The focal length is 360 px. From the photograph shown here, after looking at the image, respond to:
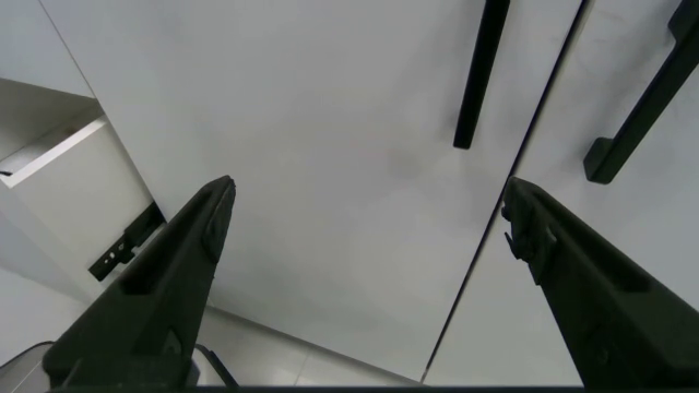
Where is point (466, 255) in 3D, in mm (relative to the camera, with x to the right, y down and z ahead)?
(104, 50, 306)

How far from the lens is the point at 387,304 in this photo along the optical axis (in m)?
0.41

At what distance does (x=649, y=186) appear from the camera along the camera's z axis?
0.700ft

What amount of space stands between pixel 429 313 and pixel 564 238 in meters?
0.33

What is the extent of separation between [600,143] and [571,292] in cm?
16.0

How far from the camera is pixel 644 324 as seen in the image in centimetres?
6.5

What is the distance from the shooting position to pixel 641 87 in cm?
17.7

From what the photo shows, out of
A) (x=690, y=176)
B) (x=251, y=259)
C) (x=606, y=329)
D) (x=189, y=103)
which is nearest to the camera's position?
(x=606, y=329)

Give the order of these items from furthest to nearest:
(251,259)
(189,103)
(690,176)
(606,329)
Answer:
(251,259), (189,103), (690,176), (606,329)

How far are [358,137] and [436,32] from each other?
0.09 m

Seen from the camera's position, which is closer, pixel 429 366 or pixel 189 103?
pixel 189 103

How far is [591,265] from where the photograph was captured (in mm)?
81

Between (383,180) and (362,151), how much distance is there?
0.100ft

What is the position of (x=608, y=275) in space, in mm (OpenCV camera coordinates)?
(60, 18, 80)

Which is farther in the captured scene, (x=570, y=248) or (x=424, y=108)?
(x=424, y=108)

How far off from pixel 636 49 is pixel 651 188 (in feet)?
0.31

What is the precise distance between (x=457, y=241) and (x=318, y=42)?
190 mm

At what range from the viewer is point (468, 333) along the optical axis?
0.40 metres

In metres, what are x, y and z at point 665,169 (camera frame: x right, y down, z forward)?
(0.185, -0.016, 0.204)

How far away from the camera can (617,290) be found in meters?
0.07

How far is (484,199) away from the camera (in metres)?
0.26

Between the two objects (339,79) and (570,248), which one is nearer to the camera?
(570,248)

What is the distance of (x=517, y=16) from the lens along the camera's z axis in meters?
0.17
